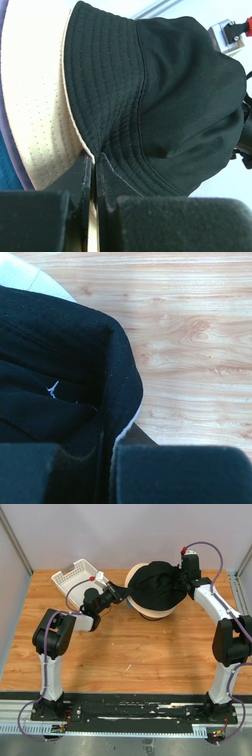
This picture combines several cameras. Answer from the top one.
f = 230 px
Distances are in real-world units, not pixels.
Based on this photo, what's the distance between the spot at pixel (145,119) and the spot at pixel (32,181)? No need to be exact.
about 0.08 meters
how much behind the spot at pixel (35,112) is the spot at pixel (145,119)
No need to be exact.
about 0.04 meters
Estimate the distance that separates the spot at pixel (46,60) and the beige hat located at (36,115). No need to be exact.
about 0.03 meters
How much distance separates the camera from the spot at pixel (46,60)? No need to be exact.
about 0.12 meters
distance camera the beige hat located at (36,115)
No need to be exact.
about 0.12 meters
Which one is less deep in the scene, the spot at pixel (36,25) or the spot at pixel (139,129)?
the spot at pixel (36,25)
